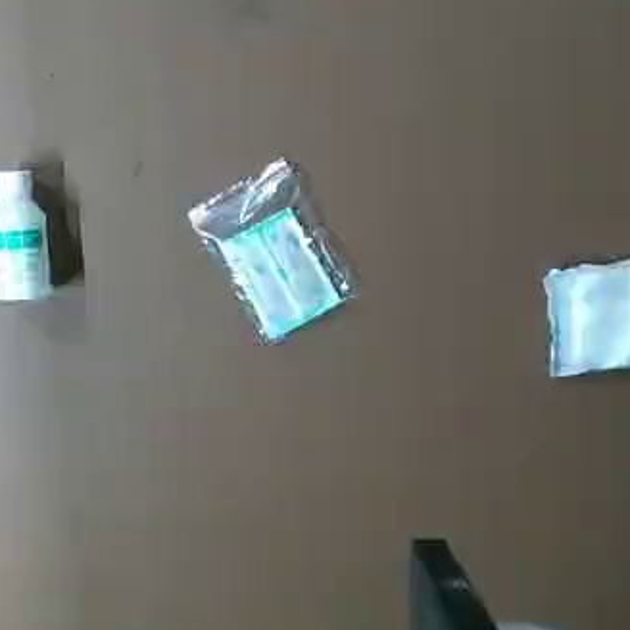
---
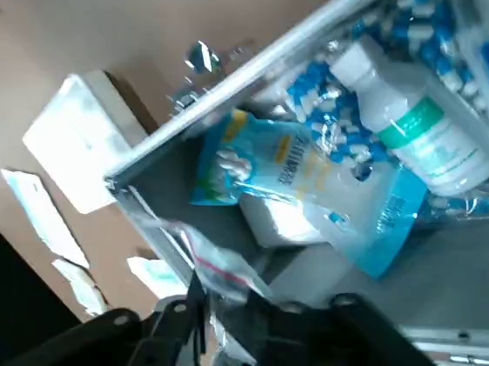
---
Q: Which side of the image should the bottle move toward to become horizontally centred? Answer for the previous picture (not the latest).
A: right
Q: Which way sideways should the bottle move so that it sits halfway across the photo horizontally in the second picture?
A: left
